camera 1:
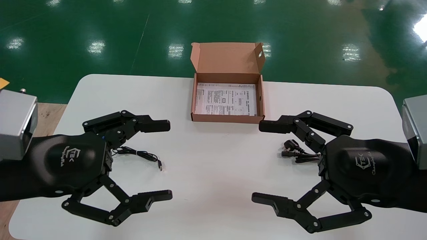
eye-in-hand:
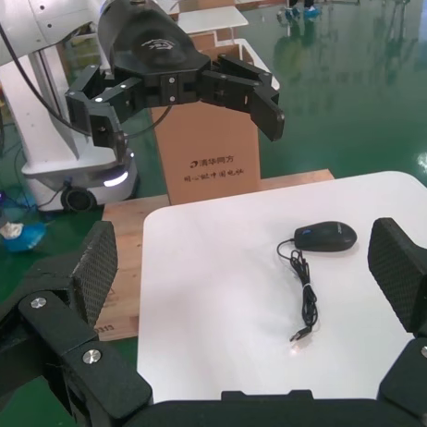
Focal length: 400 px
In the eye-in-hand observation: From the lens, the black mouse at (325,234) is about 26.2 inches away.
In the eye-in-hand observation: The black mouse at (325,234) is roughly 2.0 inches across.
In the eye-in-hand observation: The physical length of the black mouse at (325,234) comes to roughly 4.0 inches.
